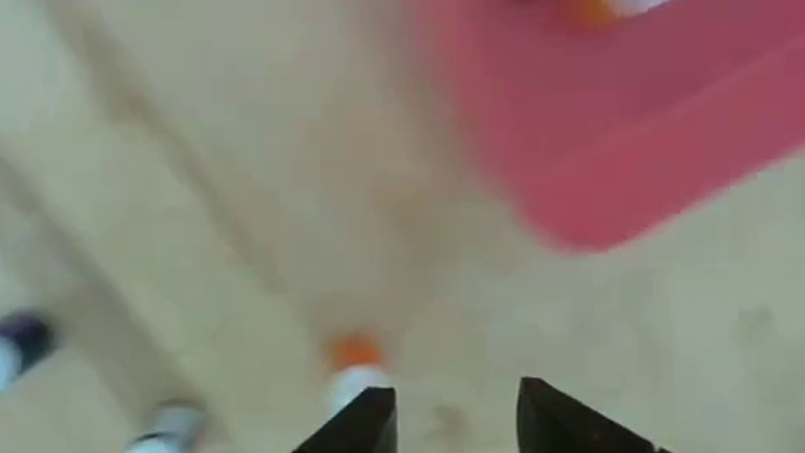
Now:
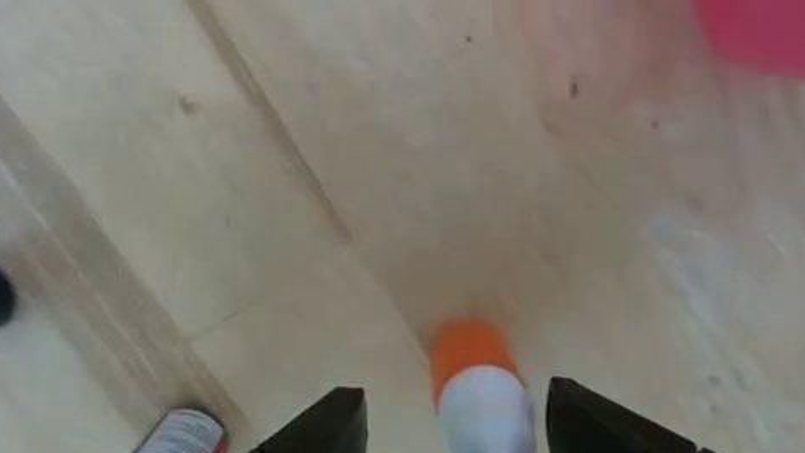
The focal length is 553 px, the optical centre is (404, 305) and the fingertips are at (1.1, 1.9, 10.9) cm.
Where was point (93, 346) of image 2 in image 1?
[107, 366]
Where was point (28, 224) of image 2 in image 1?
[64, 288]
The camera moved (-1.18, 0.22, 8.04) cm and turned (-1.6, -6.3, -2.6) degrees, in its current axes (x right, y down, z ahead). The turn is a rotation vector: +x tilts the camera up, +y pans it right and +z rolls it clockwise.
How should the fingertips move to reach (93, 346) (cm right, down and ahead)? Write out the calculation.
Same point in image 1: (107, 366)
Lens distortion: small
Without the rotation = (107, 366) rotated by (1.6, 6.3, 2.6) degrees = (180, 336)
Shift in x = 180 - 93 = 87 px
Pixels from centre = 180 - 404 = -224 px
Depth = (focal length × move right - pixels from centre × move ahead) / shift = (553 × (-1.18) - (-224) × 8.04) / 87 = (-652.54 - (-1800.96)) / 87 = 1148.42 / 87 = 13.2 cm
Right of the camera = (x - centre x) × depth / focal length = (93 - 404) × 13.2 / 553 = -7.4 cm
Down from the camera = (y - centre y) × depth / focal length = (346 - 305) × 13.2 / 553 = 1.0 cm
Offset = (right, down, depth) - fingertips = (-7.4, 1.0, 13.2) - (1.1, 1.9, 10.9) = (-8.5, -0.9, 2.3) cm
If I closed now, would that point be between the fingertips? no
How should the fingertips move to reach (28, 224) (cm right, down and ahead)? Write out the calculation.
Same point in image 1: (64, 288)
Lens distortion: small
Without the rotation = (64, 288) rotated by (1.6, 6.3, 2.6) degrees = (144, 261)
Shift in x = 144 - 28 = 116 px
Pixels from centre = 144 - 404 = -260 px
Depth = (focal length × move right - pixels from centre × move ahead) / shift = (553 × (-1.18) - (-260) × 8.04) / 116 = (-652.54 - (-2090.4)) / 116 = 1437.86 / 116 = 12.4 cm
Right of the camera = (x - centre x) × depth / focal length = (28 - 404) × 12.4 / 553 = -8.4 cm
Down from the camera = (y - centre y) × depth / focal length = (224 - 305) × 12.4 / 553 = -1.8 cm
Offset = (right, down, depth) - fingertips = (-8.4, -1.8, 12.4) - (1.1, 1.9, 10.9) = (-9.5, -3.7, 1.5) cm
If I closed now, would that point be between the fingertips? no
